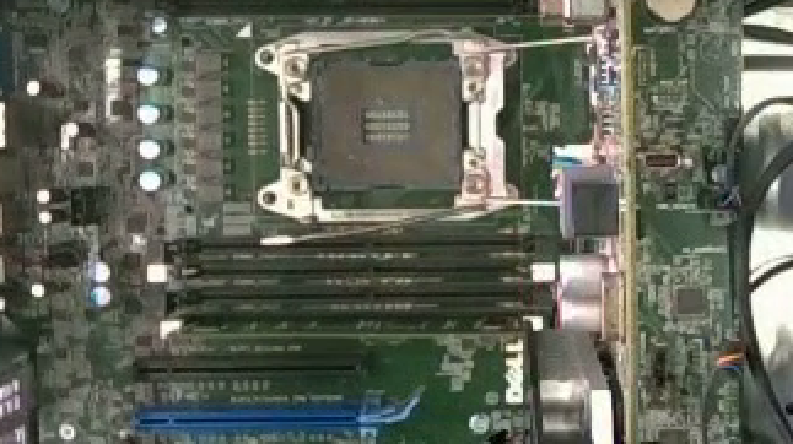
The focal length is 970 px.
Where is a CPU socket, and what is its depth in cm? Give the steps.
Pixel: (386, 111)
Endpoints: (282, 127), (498, 124)
Apparent size = √((498 − 282)² + (127 − 124)²) = 216 px
True size ≈ 8.5 cm
Distance = focal length × true size / apparent size = 970 × 8.5 / 216 = 38.2 cm
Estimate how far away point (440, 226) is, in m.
0.39
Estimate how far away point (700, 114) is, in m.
0.39
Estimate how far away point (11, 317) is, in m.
0.38
